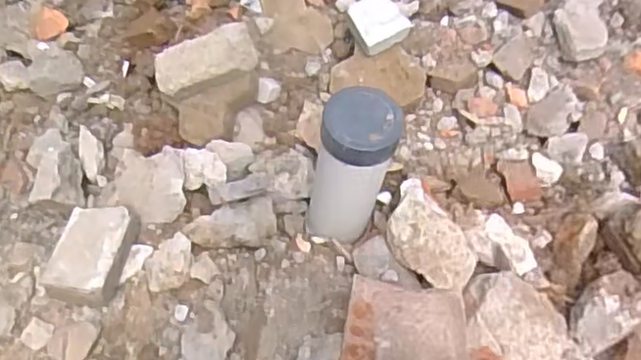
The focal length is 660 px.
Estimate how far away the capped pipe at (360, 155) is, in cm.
108.8
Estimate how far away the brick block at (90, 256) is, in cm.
113.9
